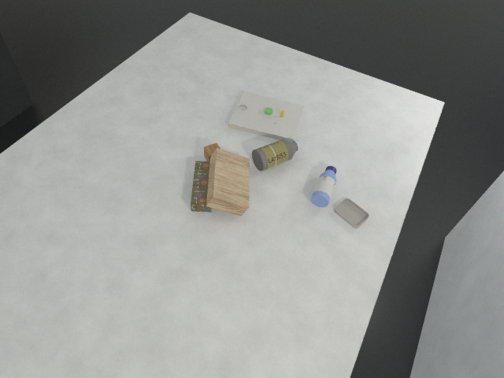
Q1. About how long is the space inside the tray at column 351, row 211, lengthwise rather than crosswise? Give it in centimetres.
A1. approx. 7.4 cm

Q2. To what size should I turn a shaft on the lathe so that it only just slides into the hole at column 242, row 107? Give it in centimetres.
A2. approx. 2.9 cm

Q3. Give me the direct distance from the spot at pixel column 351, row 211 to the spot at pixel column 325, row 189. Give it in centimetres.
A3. approx. 9.2 cm

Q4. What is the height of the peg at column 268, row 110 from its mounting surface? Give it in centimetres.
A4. approx. 0.8 cm

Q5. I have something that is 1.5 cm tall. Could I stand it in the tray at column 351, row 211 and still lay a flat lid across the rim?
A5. nope

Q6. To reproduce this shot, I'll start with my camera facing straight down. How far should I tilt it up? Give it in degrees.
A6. approx. 38 degrees

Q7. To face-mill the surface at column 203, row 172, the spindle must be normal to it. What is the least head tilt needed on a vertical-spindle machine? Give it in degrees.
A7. approx. 0 degrees

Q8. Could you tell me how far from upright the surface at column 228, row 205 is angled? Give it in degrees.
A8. approx. 1 degree

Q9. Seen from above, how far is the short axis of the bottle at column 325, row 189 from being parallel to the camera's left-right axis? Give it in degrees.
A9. approx. 17 degrees

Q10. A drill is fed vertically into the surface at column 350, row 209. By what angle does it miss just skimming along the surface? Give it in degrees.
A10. approx. 89 degrees

